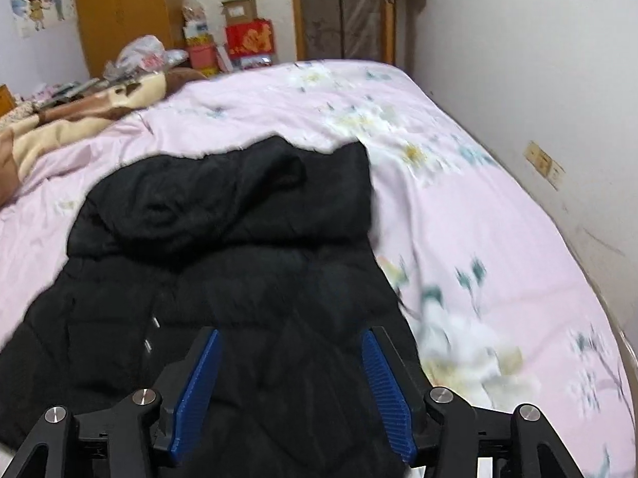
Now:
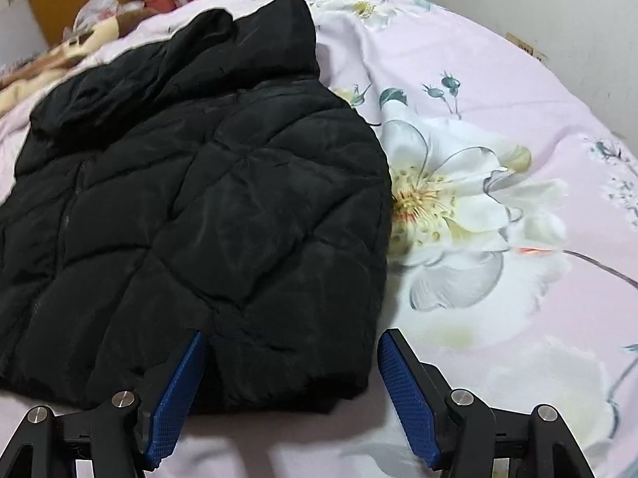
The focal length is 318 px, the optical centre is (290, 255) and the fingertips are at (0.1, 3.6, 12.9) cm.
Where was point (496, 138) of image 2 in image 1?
[502, 340]
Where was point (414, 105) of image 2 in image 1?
[447, 300]
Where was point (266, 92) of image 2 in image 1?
[331, 269]
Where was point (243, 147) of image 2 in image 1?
[318, 338]
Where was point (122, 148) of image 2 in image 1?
[201, 293]
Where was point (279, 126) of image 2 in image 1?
[349, 331]
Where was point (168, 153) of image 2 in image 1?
[250, 320]
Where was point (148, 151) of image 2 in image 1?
[231, 310]
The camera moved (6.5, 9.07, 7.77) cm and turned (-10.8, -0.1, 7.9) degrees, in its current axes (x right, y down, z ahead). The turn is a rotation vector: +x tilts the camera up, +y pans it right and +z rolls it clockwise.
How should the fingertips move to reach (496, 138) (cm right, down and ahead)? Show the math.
In image 1: (502, 340)
Lens distortion: too large to triangulate
Estimated depth: about 18.4 cm
Right of the camera: about 15.0 cm
Down from the camera: about -8.6 cm
From the fingertips = (right, down, depth) - fingertips = (15.0, -8.6, 18.4) - (0.1, 3.6, 12.9) = (14.9, -12.2, 5.5) cm
Would the fingertips close on that exact spot? no
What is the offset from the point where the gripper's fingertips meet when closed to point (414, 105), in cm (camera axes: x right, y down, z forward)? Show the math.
In image 1: (447, 300)
Lens distortion: too large to triangulate
Estimated depth: about 22.9 cm
Right of the camera: about 10.3 cm
Down from the camera: about -12.6 cm
From the fingertips = (right, down, depth) - fingertips = (10.3, -12.6, 22.9) - (0.1, 3.6, 12.9) = (10.2, -16.2, 10.0) cm
Would the fingertips close on that exact spot? no
